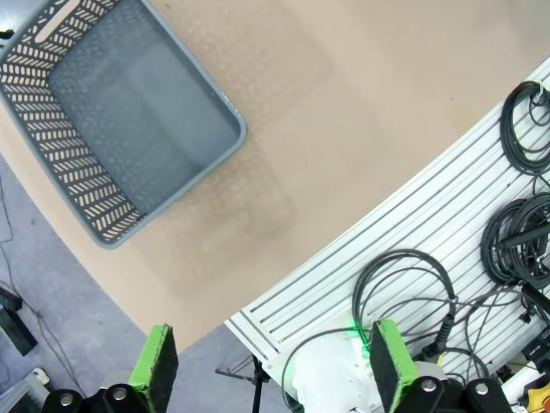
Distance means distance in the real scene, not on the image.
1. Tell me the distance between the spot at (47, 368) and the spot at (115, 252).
171.0 cm
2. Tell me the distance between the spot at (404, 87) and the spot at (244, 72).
22.0 cm
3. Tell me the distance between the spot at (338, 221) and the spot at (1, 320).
193.6 cm
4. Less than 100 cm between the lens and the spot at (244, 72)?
yes
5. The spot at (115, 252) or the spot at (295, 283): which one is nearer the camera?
the spot at (115, 252)
